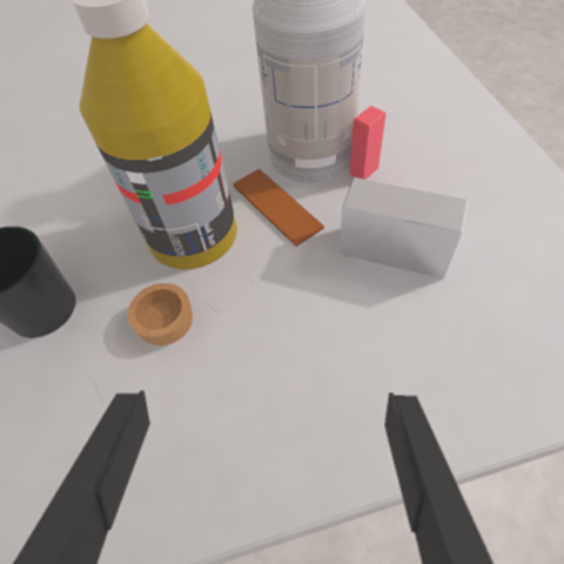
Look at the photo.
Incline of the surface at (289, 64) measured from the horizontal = 90°
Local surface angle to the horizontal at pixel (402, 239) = 90°
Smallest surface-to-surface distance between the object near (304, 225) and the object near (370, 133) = 51 millimeters
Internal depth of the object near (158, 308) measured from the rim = 12 millimeters
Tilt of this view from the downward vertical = 34°
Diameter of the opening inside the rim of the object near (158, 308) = 29 millimeters
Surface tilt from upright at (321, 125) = 0°
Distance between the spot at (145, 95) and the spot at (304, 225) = 144 millimeters
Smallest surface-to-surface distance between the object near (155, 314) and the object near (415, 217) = 105 millimeters
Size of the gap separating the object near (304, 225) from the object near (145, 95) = 17 millimeters
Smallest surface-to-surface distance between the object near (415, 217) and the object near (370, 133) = 45 millimeters
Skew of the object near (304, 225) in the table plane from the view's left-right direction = 52°
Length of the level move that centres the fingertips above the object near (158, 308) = 122 millimeters
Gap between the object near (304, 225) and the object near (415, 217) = 17 millimeters
